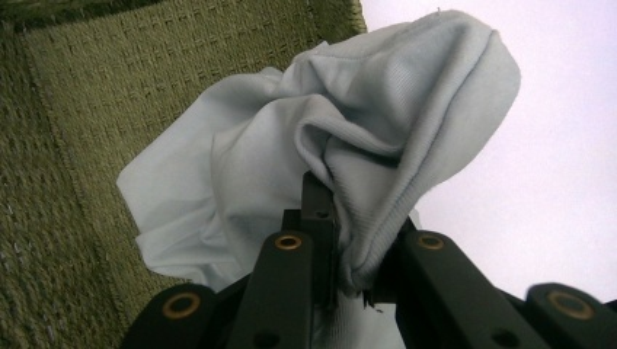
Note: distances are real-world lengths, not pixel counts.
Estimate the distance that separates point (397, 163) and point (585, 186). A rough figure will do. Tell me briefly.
Around 0.36 m.
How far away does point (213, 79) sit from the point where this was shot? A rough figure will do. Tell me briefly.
Maybe 0.28 m.
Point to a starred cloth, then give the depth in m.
I can't answer that: there isn't a starred cloth in the photo.
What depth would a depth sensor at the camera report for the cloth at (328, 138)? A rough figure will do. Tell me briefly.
Depth: 0.10 m.
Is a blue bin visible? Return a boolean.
False
